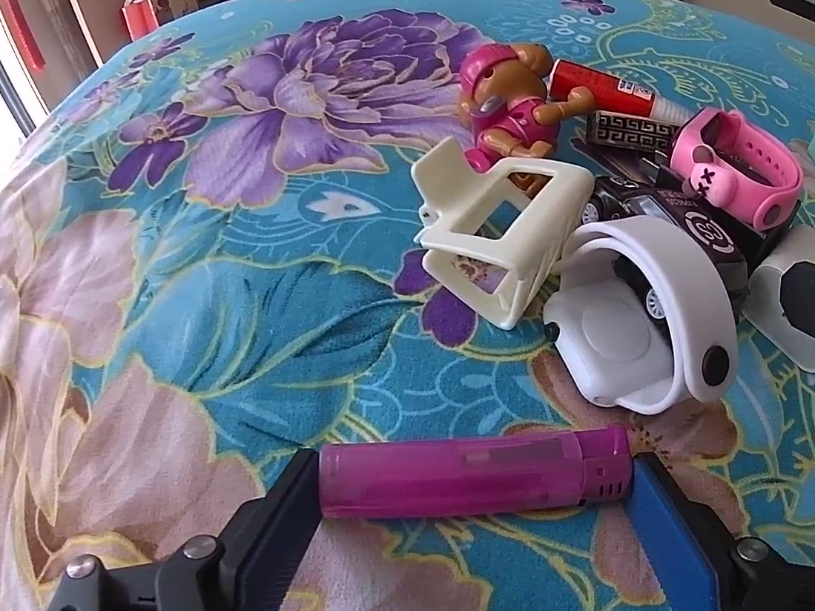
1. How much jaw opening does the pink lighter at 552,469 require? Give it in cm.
1.9 cm
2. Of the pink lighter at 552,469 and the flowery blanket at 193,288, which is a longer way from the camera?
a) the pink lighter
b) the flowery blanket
b
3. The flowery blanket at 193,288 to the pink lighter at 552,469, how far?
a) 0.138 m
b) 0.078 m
a
